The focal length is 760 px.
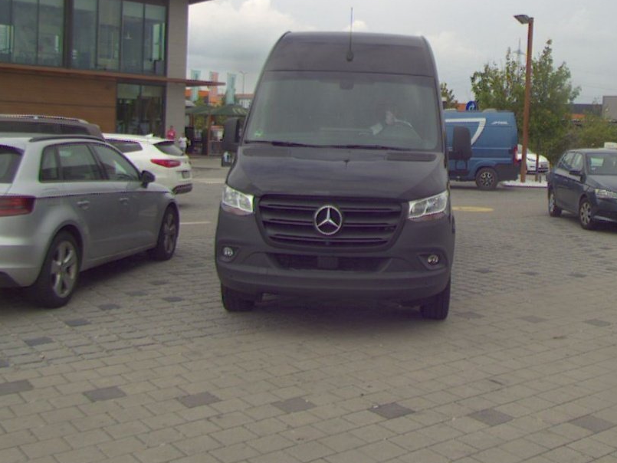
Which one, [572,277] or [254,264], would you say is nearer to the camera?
[254,264]

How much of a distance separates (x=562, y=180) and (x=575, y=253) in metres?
5.13

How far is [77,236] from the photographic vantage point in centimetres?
716

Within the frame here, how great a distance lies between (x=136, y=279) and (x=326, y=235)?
2944 millimetres

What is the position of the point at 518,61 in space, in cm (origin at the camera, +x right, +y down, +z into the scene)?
(825, -638, 2876)

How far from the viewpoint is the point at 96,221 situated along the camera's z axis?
24.1ft

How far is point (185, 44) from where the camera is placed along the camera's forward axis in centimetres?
4221

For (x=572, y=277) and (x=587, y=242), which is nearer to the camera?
(x=572, y=277)

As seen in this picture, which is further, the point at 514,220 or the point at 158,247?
the point at 514,220

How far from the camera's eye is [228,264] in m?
6.03

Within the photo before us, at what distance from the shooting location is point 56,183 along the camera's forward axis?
6.77m

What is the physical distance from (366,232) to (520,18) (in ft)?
78.0

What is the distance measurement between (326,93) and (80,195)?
8.70 feet

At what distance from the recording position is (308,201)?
573 cm

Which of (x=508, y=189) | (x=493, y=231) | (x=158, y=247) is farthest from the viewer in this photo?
(x=508, y=189)

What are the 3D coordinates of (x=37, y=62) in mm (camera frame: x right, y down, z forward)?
(-13120, -7991, 38287)

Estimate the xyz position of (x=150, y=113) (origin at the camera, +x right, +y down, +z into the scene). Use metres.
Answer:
(-10.21, -7.52, 50.84)

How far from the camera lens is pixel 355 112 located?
791cm

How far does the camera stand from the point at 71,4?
1522 inches

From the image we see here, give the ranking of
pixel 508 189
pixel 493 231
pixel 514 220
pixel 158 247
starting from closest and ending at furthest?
1. pixel 158 247
2. pixel 493 231
3. pixel 514 220
4. pixel 508 189

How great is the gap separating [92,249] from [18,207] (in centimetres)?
133

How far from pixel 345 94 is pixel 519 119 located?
21.0 metres

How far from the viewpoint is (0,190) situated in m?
6.28
